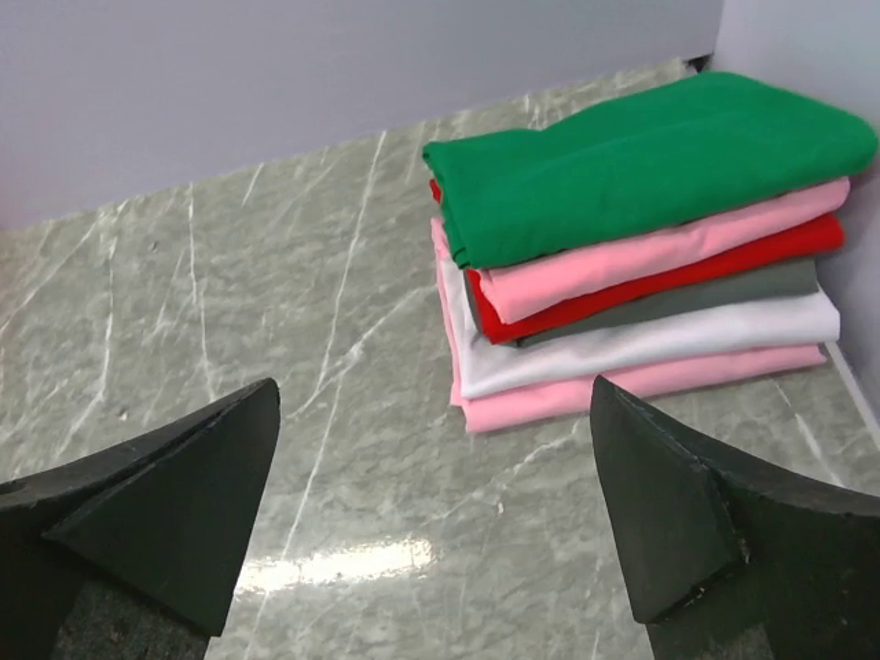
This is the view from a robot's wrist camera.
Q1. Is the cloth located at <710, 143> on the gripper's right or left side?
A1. right

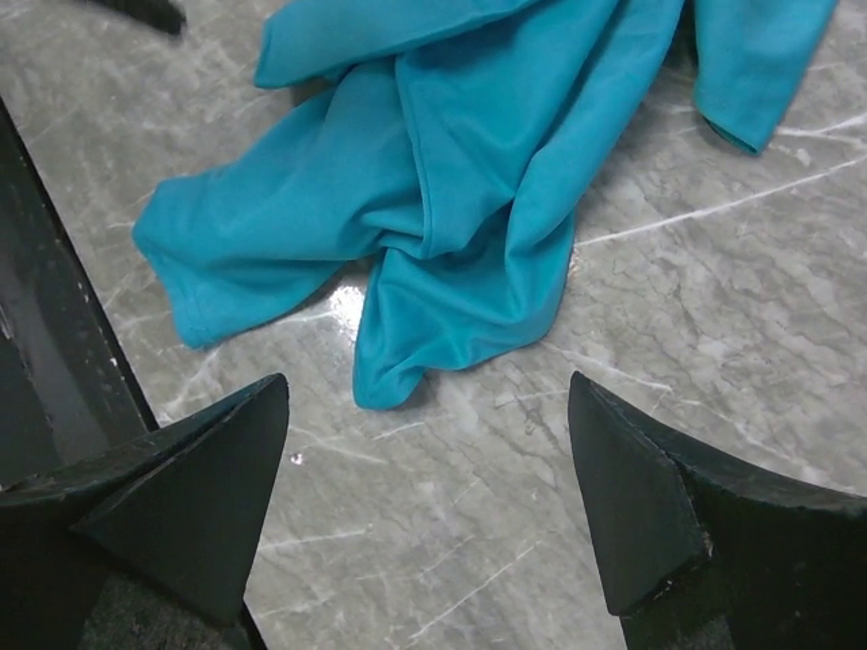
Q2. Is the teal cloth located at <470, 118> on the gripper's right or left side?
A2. right

